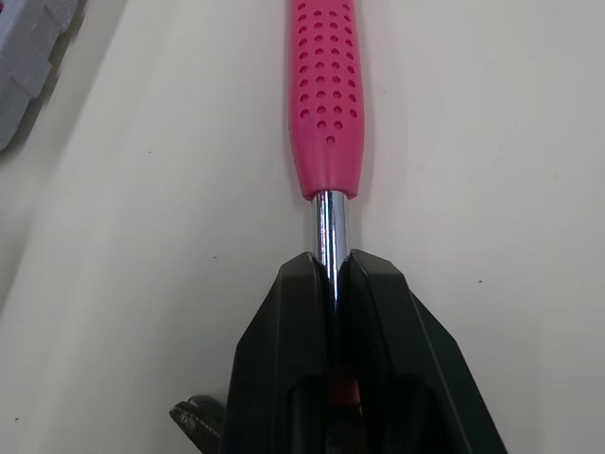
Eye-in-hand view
<question>For point 81,39 and point 18,303, whose distance to the camera is larger?</question>
<answer>point 81,39</answer>
<question>For point 359,278 and the pink screwdriver located at 326,94, whose distance to the camera is larger?</question>
<answer>pink screwdriver located at 326,94</answer>
<question>Depth reading at point 380,226, in inches? A rough figure will do. Digits only.</question>
<answer>4</answer>
<question>Depth reading at point 423,68, in inches? A rough figure will do. Digits only.</question>
<answer>5</answer>
<question>how far point 359,278 from point 423,68
Use inches. A rough figure will do. Digits only.</question>
<answer>3</answer>
